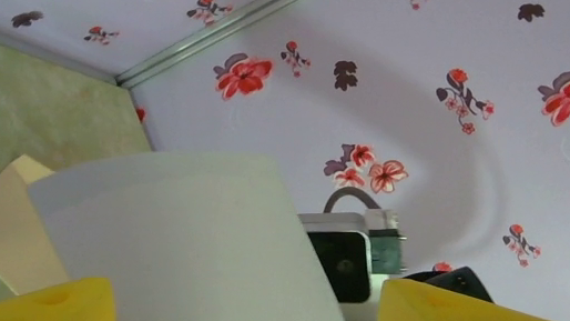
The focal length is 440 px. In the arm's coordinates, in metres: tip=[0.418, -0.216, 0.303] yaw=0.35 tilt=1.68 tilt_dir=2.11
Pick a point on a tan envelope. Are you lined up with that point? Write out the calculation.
Tan envelope: pixel (0, 227)
Going straight down, the gripper lands: below the picture
Gap right in the picture ≈ 0.013 m
Gap up in the picture ≈ 0.281 m
Picture right, in the arm's axes = (cos(yaw), sin(yaw)) = (cos(0.35), sin(0.35)) = (0.939, 0.343)
Picture up, in the arm's axes = (-sin(yaw), cos(yaw)) = (-0.343, 0.939)
Move = gap right × picture right + gap up × picture up = 0.013 × (0.939, 0.343) + 0.281 × (-0.343, 0.939) = (-0.084, 0.268) m
Goal = tip + move = (0.418, -0.216) + (-0.084, 0.268) = (0.334, 0.052) m
Distance to move = √((-0.084)² + 0.268²) = 0.281 m
Lined up (within 0.02 m)? 0.281 ≥ 0.02, so no
